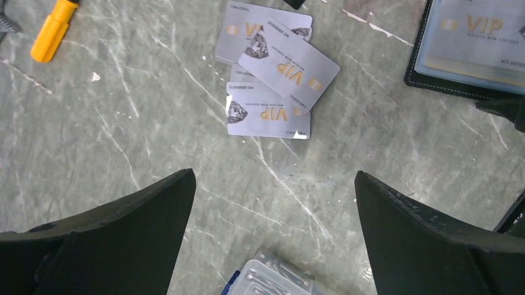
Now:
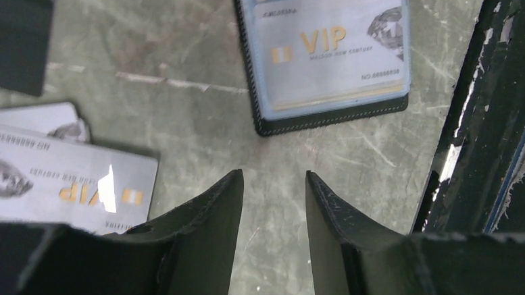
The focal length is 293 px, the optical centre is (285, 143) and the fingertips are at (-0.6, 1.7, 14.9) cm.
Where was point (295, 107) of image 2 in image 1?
[442, 69]
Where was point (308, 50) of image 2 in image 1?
[468, 28]
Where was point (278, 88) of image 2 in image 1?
[436, 47]
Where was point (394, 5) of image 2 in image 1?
out of view
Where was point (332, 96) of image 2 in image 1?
[473, 69]
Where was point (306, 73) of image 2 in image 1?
[460, 43]
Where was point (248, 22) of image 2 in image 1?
out of view
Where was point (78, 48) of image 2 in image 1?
out of view
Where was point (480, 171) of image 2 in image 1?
out of view
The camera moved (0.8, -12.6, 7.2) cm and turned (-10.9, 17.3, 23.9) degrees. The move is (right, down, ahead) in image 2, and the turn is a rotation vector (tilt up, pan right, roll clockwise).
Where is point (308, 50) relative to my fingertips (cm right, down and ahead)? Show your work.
Match in image 1: (468, 28)
Lens distortion: small
Corrected for the turn = (468, 28) rotated by (10.9, -17.3, -23.9) degrees = (307, -73)
Disparity in y = -73 - 50 = -123 px
Pixels from centre = -73 - 143 = -216 px
Depth = (focal length × move down - pixels from centre × move ahead) / disparity = (293 × (-12.6) - (-216) × 7.2) / (-123) = (-3691.8 - (-1555.2)) / (-123) = -2136.6 / (-123) = 17.4 cm
Right of the camera = (x - centre x) × depth / focal length = (308 - 285) × 17.4 / 293 = 1.4 cm
Down from the camera = (y - centre y) × depth / focal length = (50 - 143) × 17.4 / 293 = -5.5 cm
Offset = (right, down, depth) - fingertips = (1.4, -5.5, 17.4) - (-0.6, 1.7, 14.9) = (2.0, -7.2, 2.5) cm
Would closing now pinch that exact spot? no
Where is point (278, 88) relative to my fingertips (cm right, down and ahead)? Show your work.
Match in image 1: (436, 47)
Lens distortion: small
Corrected for the turn = (436, 47) rotated by (10.9, -17.3, -23.9) degrees = (286, -45)
Disparity in y = -45 - 88 = -133 px
Pixels from centre = -45 - 143 = -188 px
Depth = (focal length × move down - pixels from centre × move ahead) / disparity = (293 × (-12.6) - (-188) × 7.2) / (-133) = (-3691.8 - (-1353.6)) / (-133) = -2338.2 / (-133) = 17.6 cm
Right of the camera = (x - centre x) × depth / focal length = (278 - 285) × 17.6 / 293 = -0.4 cm
Down from the camera = (y - centre y) × depth / focal length = (88 - 143) × 17.6 / 293 = -3.3 cm
Offset = (right, down, depth) - fingertips = (-0.4, -3.3, 17.6) - (-0.6, 1.7, 14.9) = (0.2, -5.0, 2.7) cm
Would closing now pinch that exact spot? no
